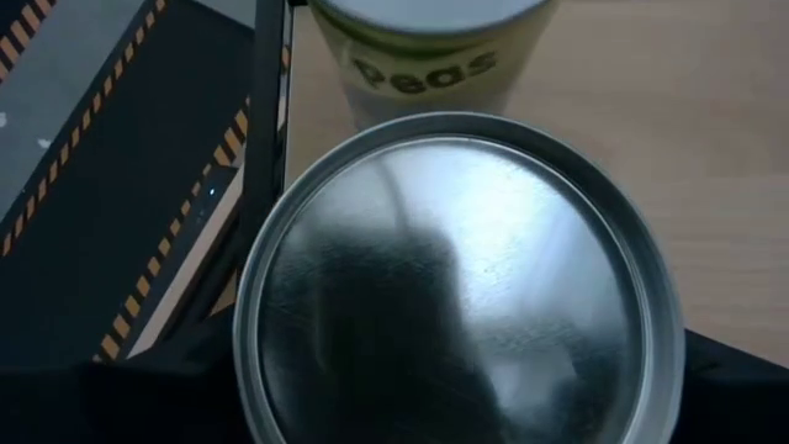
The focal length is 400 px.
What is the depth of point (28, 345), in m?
1.156
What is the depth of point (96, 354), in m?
1.142
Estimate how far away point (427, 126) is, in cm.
7.3
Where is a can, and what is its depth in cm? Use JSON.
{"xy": [459, 316], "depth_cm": 6.5}
